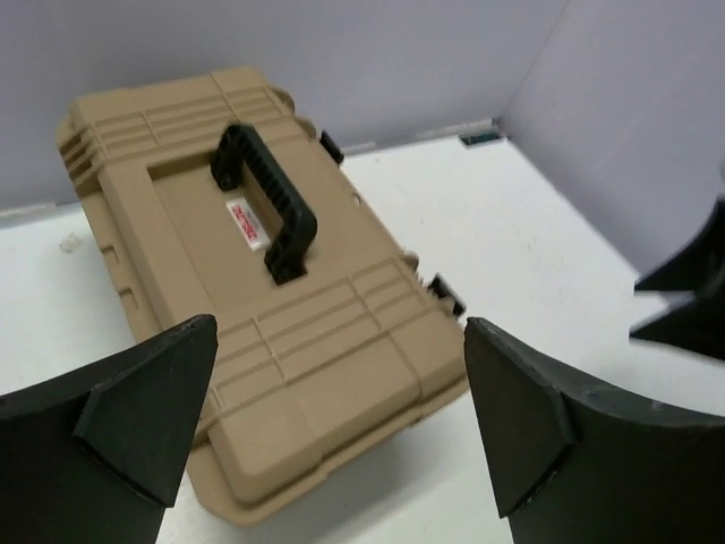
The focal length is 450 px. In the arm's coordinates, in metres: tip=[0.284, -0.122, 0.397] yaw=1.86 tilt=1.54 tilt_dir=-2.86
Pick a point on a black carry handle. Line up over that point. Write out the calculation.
Black carry handle: at (240, 147)
Spot straight below the gripper: (285, 465)
Gap right in the picture ≈ -0.069 m
Gap up in the picture ≈ 0.244 m
Picture right, in the arm's axes = (cos(yaw), sin(yaw)) = (cos(1.86), sin(1.86)) = (-0.285, 0.958)
Picture up, in the arm's axes = (-sin(yaw), cos(yaw)) = (-0.958, -0.285)
Move = gap right * picture right + gap up * picture up = -0.069 * (-0.285, 0.958) + 0.244 * (-0.958, -0.285) = (-0.214, -0.136) m
Target = tip + move = (0.284, -0.122) + (-0.214, -0.136) = (0.070, -0.258) m
Length of the move = sqrt((-0.214)^2 + (-0.136)^2) = 0.254 m
Already lined up (within 0.02 m)? 0.254 >= 0.02, so no
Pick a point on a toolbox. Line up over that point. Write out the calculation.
Toolbox: at (224, 212)
Spot straight below the gripper: (285, 465)
Gap right in the picture ≈ -0.077 m
Gap up in the picture ≈ 0.211 m
Picture right, in the arm's axes = (cos(yaw), sin(yaw)) = (cos(1.86), sin(1.86)) = (-0.285, 0.958)
Picture up, in the arm's axes = (-sin(yaw), cos(yaw)) = (-0.958, -0.285)
Move = gap right * picture right + gap up * picture up = -0.077 * (-0.285, 0.958) + 0.211 * (-0.958, -0.285) = (-0.180, -0.134) m
Target = tip + move = (0.284, -0.122) + (-0.180, -0.134) = (0.104, -0.256) m
Length of the move = sqrt((-0.180)^2 + (-0.134)^2) = 0.224 m
Already lined up (within 0.02 m)? 0.224 >= 0.02, so no
